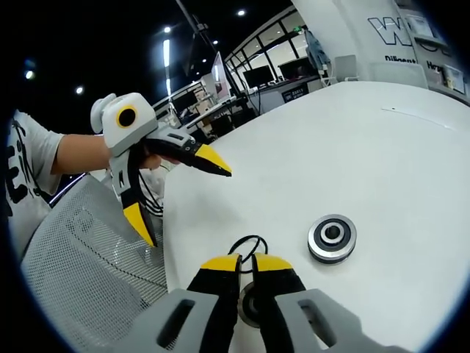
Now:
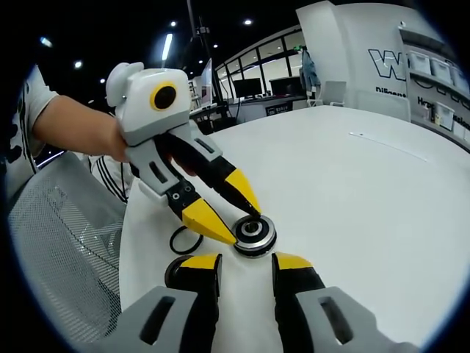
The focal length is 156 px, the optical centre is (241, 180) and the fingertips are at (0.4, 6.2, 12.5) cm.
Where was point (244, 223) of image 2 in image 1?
[322, 227]
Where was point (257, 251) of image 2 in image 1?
[338, 259]
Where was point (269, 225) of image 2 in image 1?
[347, 228]
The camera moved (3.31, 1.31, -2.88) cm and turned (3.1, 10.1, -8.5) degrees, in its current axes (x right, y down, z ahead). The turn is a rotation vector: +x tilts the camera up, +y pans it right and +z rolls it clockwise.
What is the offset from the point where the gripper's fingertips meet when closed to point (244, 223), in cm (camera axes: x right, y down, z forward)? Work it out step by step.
Match in image 1: (322, 227)
Lens distortion: too large to triangulate
Depth by eye: about 14.4 cm
Right of the camera = (x - centre x) * depth / focal length = (244 - 241) * 14.4 / 156 = 0.3 cm
Down from the camera = (y - centre y) * depth / focal length = (223 - 180) * 14.4 / 156 = 4.0 cm
From the fingertips = (right, down, depth) - fingertips = (0.3, 4.0, 14.4) - (0.4, 6.2, 12.5) = (-0.1, -2.2, 1.9) cm
Between the fingers? no
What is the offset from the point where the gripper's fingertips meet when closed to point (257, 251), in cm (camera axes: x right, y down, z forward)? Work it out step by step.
Match in image 1: (338, 259)
Lens distortion: too large to triangulate
Depth by eye: about 12.4 cm
Right of the camera: about 1.4 cm
Down from the camera: about 6.1 cm
From the fingertips = (right, down, depth) - fingertips = (1.4, 6.1, 12.4) - (0.4, 6.2, 12.5) = (1.0, -0.1, -0.1) cm
Between the fingers? yes
